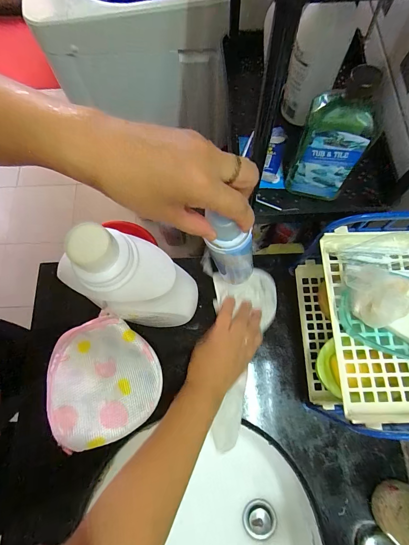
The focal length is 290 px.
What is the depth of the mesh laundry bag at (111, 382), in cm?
43.6
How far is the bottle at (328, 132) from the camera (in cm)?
35.4
